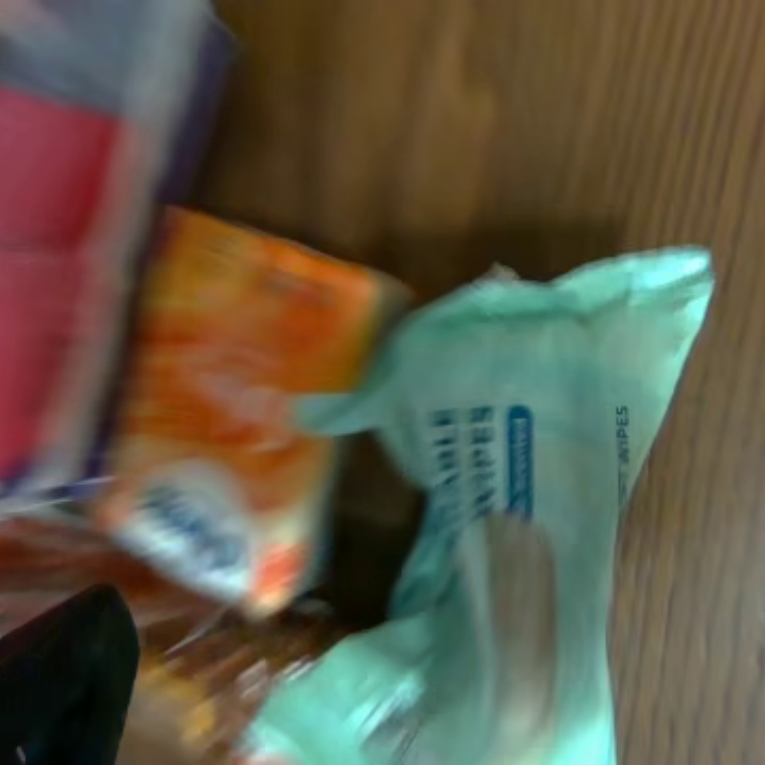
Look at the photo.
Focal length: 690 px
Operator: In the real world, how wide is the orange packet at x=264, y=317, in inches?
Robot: about 1.9 inches
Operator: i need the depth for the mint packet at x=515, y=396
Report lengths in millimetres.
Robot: about 133 millimetres
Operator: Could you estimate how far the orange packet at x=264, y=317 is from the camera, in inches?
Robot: about 5.6 inches
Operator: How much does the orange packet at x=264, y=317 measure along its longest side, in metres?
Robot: about 0.077 metres
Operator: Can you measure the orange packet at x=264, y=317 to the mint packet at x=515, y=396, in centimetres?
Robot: about 5.5 centimetres
